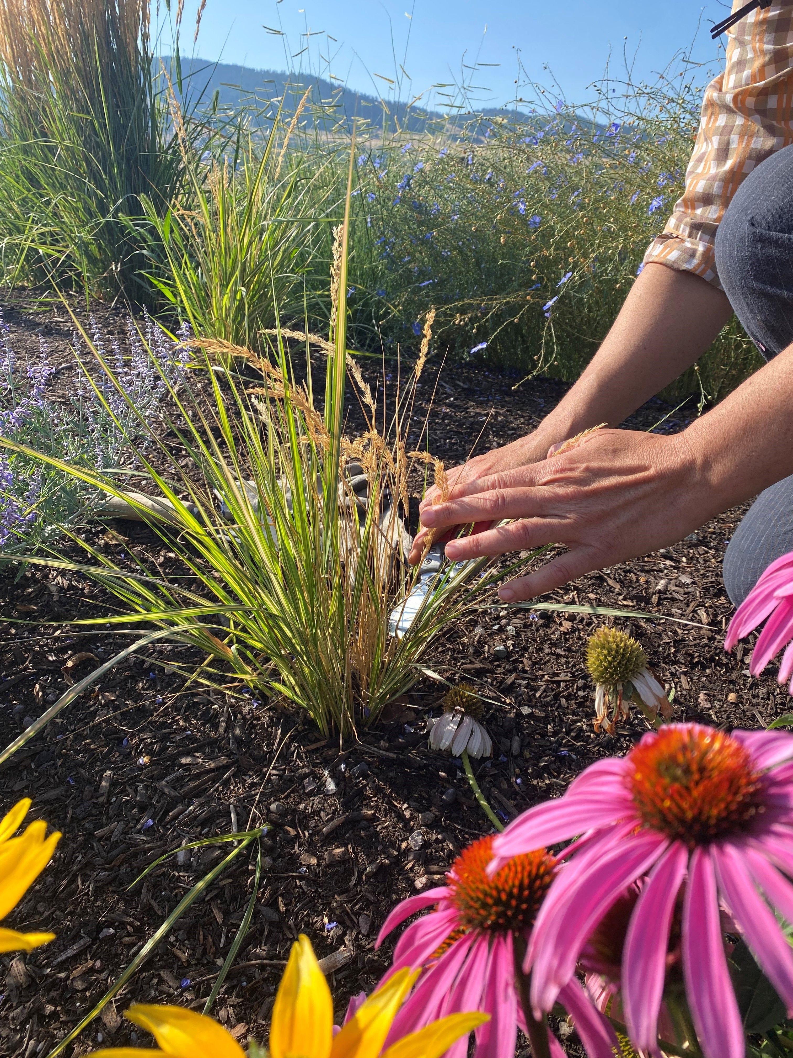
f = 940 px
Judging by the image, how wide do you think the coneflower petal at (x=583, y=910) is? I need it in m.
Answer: 0.012 metres
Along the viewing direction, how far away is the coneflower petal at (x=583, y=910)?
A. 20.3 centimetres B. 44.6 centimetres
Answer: A. 20.3 centimetres
